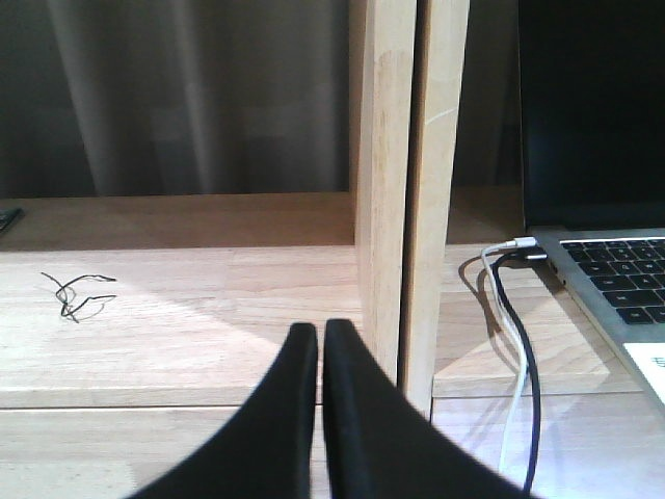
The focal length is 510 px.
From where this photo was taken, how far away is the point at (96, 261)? In camera coordinates, the point at (96, 261) has a depth of 46.5 centimetres.
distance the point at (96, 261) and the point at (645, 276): The point at (96, 261) and the point at (645, 276) sit about 46.1 centimetres from each other.
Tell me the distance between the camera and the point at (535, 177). The distance from the camera to the point at (535, 177) is 50.1 centimetres.
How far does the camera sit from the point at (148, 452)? The point at (148, 452) sits 35.5 centimetres from the camera.
